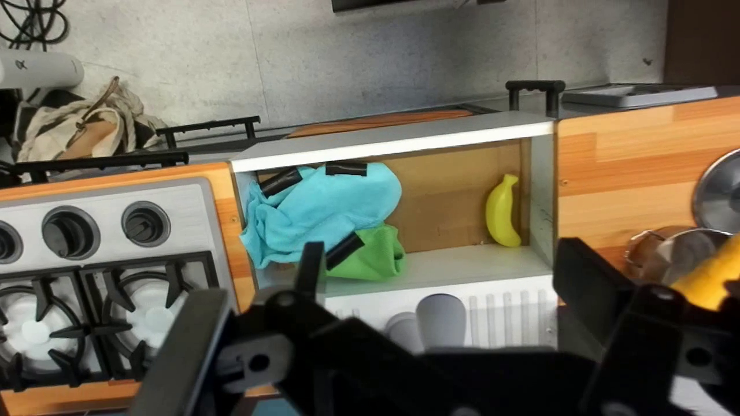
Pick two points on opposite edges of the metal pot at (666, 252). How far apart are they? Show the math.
True size: about 5.2 cm
Edges: (677, 226), (677, 279)
Size in the image = 279 - 226 = 53 px
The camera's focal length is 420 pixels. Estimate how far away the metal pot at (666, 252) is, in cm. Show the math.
Depth = focal length * true size / size in the image = 420 * 5.2 / 53 = 41.2 cm
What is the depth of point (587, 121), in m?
0.40
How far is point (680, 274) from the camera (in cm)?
41.3
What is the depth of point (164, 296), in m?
0.44
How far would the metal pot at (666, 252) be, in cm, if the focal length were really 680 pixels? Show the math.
Depth = focal length * true size / size in the image = 680 * 5.2 / 53 = 66.7 cm
